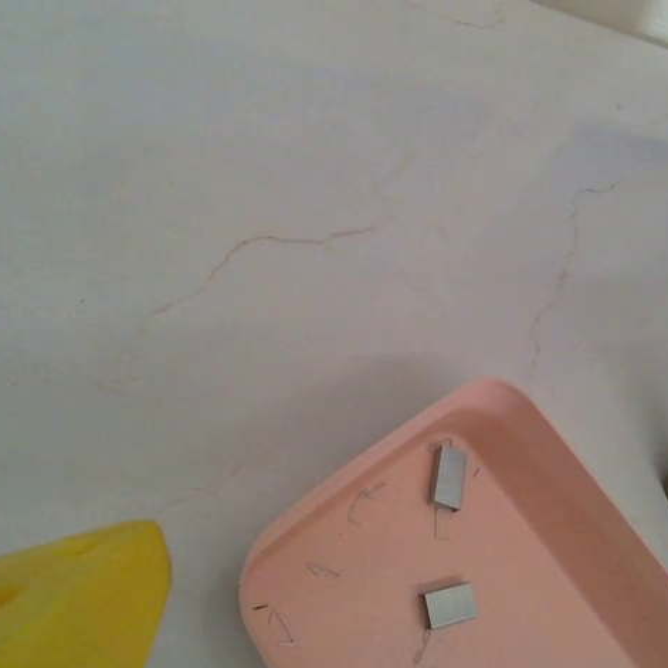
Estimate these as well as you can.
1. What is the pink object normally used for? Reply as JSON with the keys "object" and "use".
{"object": "tray", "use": "holding or carrying small items"}
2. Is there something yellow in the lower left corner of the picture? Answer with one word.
Yes
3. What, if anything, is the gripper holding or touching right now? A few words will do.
Nothing that can be seen
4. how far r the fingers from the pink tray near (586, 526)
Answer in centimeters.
15.3 centimeters
